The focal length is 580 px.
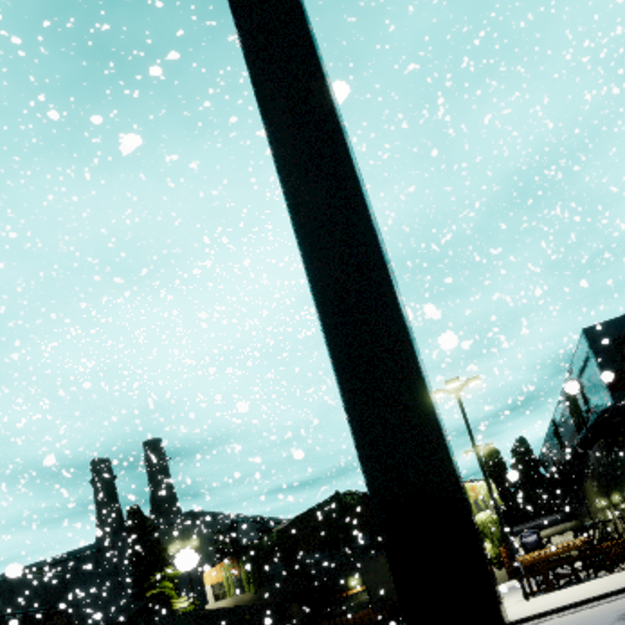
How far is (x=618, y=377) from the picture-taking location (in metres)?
24.8

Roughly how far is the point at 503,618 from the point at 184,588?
227 feet

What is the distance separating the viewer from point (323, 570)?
140 feet

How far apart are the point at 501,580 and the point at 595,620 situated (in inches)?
1064

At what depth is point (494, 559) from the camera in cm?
3847

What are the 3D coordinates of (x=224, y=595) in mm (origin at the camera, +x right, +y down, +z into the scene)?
(-6975, 22823, 44700)

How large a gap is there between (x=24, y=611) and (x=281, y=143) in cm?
4792

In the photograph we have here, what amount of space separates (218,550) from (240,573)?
16799mm

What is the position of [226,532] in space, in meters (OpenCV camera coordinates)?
(-10.49, 27.70, 70.67)

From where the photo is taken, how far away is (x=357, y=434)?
115 centimetres

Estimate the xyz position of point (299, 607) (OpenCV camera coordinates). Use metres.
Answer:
(-0.98, 22.89, 41.99)

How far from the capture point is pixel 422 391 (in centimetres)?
114

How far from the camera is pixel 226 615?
3232cm

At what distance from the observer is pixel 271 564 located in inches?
1742

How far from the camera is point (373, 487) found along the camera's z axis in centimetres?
110

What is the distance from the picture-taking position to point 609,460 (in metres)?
29.6
